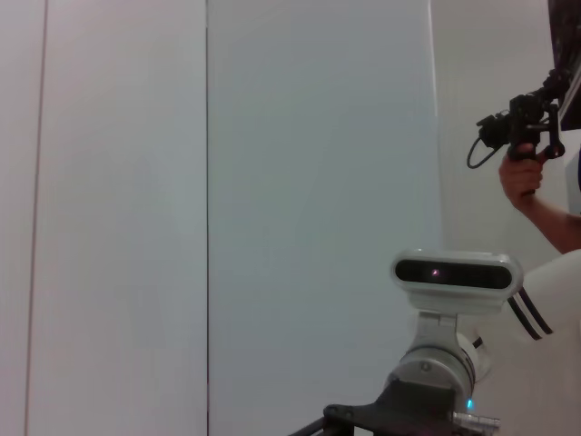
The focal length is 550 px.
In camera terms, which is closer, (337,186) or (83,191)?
(83,191)

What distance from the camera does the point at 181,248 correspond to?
822 mm

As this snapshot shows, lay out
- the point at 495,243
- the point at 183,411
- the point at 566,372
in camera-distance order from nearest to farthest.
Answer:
the point at 183,411
the point at 566,372
the point at 495,243

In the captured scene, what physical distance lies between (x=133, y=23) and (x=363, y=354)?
0.574m

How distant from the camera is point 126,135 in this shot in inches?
28.57

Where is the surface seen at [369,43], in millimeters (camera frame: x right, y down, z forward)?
(135, -280, 877)

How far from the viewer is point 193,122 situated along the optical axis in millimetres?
903

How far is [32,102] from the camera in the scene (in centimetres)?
57.3

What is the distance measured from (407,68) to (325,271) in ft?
1.102

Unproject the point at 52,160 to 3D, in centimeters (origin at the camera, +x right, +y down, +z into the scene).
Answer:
(-24.7, -6.4, 59.3)

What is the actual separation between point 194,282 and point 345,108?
358 millimetres

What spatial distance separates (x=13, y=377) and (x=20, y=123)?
0.804 feet

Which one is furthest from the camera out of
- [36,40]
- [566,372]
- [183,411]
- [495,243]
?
[495,243]

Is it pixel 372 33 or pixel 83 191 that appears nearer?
pixel 83 191

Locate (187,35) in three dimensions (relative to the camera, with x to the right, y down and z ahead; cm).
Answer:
(-16.0, -30.4, 91.7)

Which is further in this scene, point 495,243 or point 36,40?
point 495,243

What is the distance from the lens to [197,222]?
875mm

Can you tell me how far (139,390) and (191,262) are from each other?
21.3 cm

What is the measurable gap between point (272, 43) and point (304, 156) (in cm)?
20.7

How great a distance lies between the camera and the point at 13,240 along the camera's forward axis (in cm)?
53.0

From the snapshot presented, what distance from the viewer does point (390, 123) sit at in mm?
848

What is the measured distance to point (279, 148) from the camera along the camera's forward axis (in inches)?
35.18

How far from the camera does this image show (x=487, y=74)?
1.674 m
